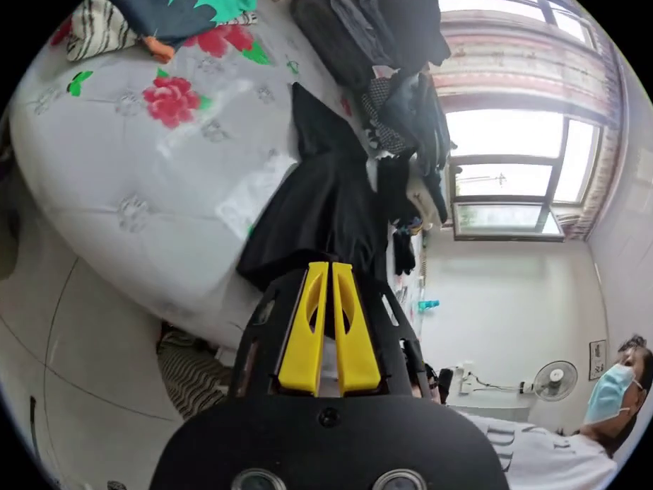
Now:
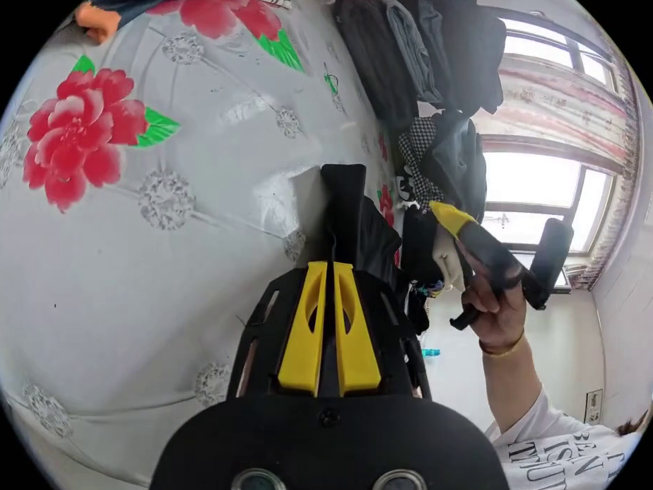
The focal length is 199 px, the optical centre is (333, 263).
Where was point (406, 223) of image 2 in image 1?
[379, 170]
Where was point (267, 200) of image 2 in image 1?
[257, 135]
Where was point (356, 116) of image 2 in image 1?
[317, 88]
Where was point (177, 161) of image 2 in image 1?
[215, 116]
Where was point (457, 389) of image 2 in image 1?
[459, 338]
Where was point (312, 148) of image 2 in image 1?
[281, 109]
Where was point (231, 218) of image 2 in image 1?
[240, 141]
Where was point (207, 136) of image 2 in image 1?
[226, 106]
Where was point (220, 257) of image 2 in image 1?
[236, 157]
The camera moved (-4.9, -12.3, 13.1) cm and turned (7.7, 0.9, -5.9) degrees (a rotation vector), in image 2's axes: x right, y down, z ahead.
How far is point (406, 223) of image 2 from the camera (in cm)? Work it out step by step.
Match in image 1: (379, 170)
Lens distortion: too large to triangulate
Depth by eye ≈ 71.7 cm
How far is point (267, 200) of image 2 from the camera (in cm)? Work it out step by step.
Match in image 1: (257, 135)
Lens distortion: too large to triangulate
Depth by eye ≈ 15.3 cm
